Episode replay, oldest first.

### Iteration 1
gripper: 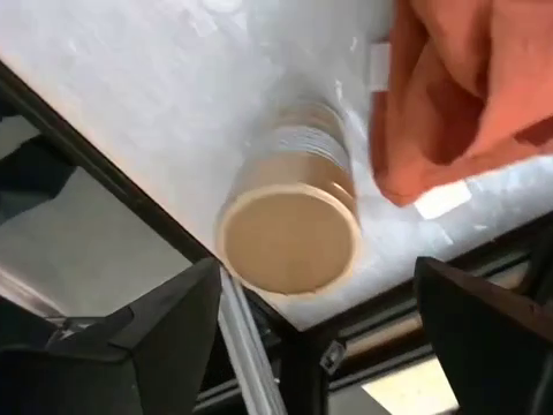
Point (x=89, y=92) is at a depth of 244 mm.
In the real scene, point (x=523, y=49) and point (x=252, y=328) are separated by 254 mm, point to point.

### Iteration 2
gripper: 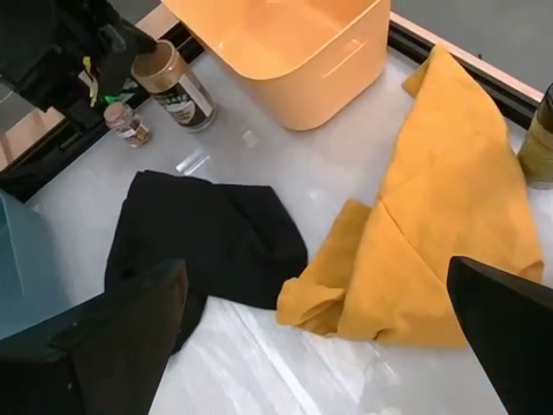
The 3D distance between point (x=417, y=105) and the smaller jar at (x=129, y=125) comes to 367 mm.
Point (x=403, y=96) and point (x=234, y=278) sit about 282 mm from each other.
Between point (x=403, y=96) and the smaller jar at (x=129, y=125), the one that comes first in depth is point (x=403, y=96).
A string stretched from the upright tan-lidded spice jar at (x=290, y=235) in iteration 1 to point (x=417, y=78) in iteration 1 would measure 96 mm.
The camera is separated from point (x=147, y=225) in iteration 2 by 415 mm.

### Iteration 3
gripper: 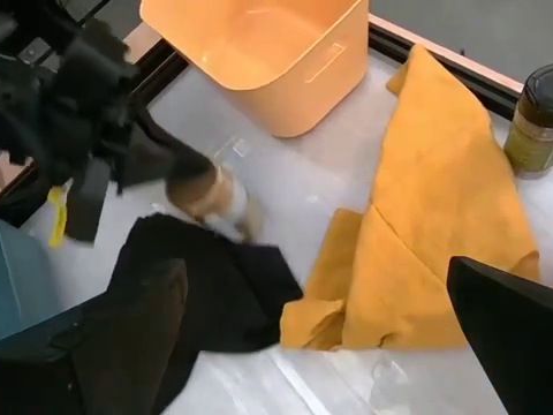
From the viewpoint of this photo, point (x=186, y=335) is 377 mm away.
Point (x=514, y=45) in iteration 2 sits 1279 mm from the camera.
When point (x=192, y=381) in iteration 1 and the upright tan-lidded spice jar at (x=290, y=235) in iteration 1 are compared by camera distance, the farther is the upright tan-lidded spice jar at (x=290, y=235) in iteration 1.
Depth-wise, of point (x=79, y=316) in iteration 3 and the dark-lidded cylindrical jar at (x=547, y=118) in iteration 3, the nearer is point (x=79, y=316) in iteration 3.
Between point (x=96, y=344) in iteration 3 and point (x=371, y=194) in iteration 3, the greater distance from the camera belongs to point (x=371, y=194) in iteration 3.
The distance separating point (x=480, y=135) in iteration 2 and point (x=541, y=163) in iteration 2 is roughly 56 mm.
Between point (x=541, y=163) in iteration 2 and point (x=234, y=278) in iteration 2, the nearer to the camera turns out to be point (x=541, y=163) in iteration 2.
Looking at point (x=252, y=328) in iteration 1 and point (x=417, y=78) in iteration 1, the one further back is point (x=252, y=328) in iteration 1.
